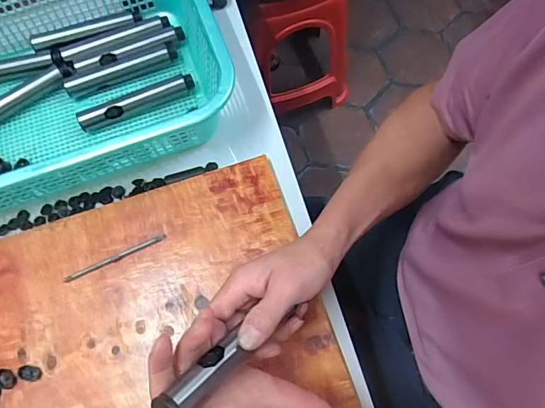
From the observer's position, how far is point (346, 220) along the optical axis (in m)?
0.40

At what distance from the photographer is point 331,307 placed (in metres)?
0.45

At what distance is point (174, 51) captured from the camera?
0.58m

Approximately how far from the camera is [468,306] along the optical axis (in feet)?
1.16

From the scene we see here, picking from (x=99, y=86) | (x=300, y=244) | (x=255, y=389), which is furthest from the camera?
(x=99, y=86)

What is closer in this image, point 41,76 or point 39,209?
point 39,209

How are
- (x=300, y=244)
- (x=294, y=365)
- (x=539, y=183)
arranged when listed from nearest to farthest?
(x=539, y=183), (x=300, y=244), (x=294, y=365)

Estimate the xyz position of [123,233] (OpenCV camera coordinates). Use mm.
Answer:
(-169, 34, 488)

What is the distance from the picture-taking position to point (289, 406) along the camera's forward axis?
0.31 m

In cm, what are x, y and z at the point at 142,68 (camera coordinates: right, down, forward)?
(-17.3, -18.1, 57.2)

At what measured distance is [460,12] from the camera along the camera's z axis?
1407 mm

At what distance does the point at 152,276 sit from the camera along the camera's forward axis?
1.538ft

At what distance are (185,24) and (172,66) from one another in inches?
2.31

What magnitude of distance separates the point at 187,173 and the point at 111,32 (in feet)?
0.79

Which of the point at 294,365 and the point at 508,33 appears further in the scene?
the point at 294,365

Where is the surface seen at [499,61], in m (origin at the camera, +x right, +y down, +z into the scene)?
(0.178, -0.112, 0.336)

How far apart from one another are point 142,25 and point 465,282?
1.694ft

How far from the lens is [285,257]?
36.4 centimetres

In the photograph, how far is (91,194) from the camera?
525 millimetres

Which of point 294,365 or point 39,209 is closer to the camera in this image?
point 294,365

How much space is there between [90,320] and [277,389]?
0.759 ft

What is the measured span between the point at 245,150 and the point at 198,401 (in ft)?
1.07

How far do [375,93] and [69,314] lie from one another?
110.1cm
